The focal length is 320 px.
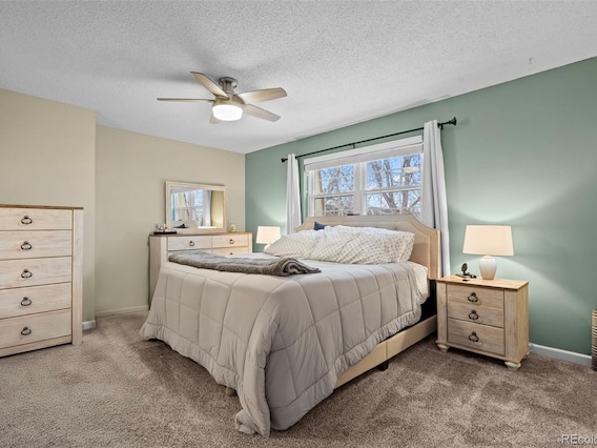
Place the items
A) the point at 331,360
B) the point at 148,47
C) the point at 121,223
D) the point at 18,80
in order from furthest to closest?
1. the point at 121,223
2. the point at 18,80
3. the point at 148,47
4. the point at 331,360

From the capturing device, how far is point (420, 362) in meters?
2.50

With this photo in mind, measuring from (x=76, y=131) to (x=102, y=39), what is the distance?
1.60 metres

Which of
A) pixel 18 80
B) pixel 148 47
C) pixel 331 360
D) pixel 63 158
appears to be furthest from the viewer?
pixel 63 158

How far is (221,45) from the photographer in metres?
2.30

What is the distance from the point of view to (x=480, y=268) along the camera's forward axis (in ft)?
9.00

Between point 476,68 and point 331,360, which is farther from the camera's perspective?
point 476,68

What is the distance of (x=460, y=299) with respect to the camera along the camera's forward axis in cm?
266

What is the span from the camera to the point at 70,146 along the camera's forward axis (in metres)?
3.36

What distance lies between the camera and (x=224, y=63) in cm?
254

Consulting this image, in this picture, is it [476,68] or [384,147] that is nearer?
[476,68]

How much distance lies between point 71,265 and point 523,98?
4.36 metres

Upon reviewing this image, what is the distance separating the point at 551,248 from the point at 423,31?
2.03 metres

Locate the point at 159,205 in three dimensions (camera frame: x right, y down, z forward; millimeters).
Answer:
(-2028, -267, 4578)

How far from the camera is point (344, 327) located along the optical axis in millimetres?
2015

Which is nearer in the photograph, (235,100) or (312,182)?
(235,100)

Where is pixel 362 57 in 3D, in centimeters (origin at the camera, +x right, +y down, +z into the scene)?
(50, -131, 251)

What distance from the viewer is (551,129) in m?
2.68

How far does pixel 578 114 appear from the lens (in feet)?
8.42

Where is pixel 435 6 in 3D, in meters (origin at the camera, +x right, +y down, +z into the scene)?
(0.83, -1.32, 1.94)

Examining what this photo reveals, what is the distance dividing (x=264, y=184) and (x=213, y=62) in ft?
9.44

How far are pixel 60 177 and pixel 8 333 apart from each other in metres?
1.57

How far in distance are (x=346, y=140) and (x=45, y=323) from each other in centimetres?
376
